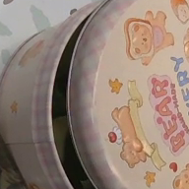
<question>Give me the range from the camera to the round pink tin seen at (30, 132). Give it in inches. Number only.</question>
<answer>7.4</answer>
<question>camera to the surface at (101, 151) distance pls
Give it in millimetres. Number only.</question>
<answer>172</answer>
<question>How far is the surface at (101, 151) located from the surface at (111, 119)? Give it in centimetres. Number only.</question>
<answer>1.5</answer>
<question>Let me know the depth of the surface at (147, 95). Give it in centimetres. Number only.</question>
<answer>19.0</answer>
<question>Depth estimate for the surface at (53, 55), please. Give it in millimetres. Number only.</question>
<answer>185</answer>
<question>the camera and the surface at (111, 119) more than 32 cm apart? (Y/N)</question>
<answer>N</answer>
